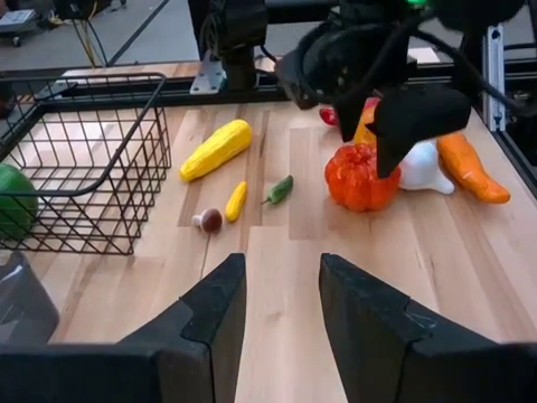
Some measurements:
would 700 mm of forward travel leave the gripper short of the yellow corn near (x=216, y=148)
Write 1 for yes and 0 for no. 0
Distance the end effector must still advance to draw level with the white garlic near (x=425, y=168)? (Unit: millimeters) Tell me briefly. Estimated 293 mm.
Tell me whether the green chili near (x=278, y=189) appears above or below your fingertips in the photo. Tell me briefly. In the photo, the green chili near (x=278, y=189) is above the fingertips.
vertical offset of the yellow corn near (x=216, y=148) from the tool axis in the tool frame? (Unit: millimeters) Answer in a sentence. The gripper's vertical error to the yellow corn near (x=216, y=148), expressed in its own frame, is 38 mm down.
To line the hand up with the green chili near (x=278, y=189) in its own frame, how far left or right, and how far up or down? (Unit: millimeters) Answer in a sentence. You'd move 21 mm to the right and 75 mm down.
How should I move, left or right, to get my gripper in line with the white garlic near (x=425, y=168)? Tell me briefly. Looks like right.
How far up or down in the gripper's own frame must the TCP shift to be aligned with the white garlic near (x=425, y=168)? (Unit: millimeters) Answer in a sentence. Shift 43 mm down.
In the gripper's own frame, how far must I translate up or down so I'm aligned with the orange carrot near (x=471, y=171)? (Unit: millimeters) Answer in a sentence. It's 46 mm down in the gripper's frame.
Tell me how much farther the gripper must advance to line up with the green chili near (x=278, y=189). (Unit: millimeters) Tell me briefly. 316 mm along the approach axis.
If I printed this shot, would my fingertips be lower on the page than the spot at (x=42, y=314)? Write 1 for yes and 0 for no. 0.
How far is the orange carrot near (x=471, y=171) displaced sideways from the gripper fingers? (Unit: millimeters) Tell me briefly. Probably 234 mm to the right.
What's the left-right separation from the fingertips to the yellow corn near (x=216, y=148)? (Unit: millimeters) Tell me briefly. Roughly 57 mm to the left.
